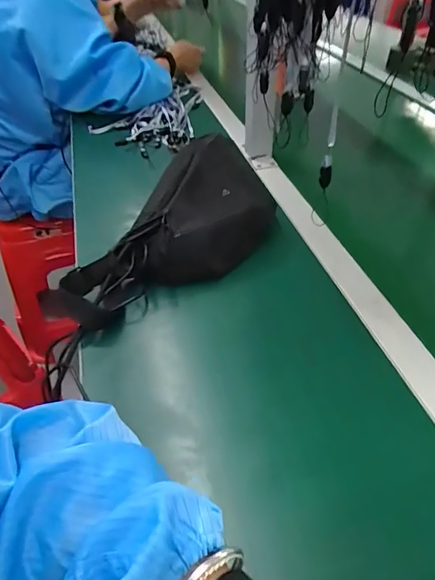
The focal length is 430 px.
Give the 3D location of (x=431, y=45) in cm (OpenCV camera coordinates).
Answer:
(50.0, -56.9, 99.5)

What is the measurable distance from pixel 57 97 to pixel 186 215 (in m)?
0.614

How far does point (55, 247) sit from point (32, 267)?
0.117 m

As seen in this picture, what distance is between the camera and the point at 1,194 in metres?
1.082

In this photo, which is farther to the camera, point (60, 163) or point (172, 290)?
point (60, 163)

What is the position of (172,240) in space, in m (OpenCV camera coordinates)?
(-0.052, -0.057, 0.493)

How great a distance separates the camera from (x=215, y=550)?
244 mm

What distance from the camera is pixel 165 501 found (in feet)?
0.789

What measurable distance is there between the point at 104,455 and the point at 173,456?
0.332ft

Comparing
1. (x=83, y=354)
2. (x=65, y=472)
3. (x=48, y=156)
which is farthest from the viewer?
(x=48, y=156)

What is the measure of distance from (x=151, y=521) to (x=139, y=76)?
788 millimetres

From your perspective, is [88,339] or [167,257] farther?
[167,257]

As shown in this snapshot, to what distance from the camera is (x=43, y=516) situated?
0.844 feet

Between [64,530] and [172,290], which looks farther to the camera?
[172,290]

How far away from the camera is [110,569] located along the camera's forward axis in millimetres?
235

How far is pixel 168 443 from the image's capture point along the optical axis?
359mm

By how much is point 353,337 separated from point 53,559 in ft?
1.192

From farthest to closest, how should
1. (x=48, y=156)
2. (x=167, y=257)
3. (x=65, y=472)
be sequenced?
(x=48, y=156) > (x=167, y=257) > (x=65, y=472)

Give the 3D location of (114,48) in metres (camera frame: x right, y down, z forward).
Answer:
(-0.197, -0.461, 0.812)

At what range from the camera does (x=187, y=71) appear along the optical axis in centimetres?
106.5

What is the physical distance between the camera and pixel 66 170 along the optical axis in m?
1.026

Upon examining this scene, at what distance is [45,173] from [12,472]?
0.903 metres

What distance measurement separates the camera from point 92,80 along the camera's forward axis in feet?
2.733
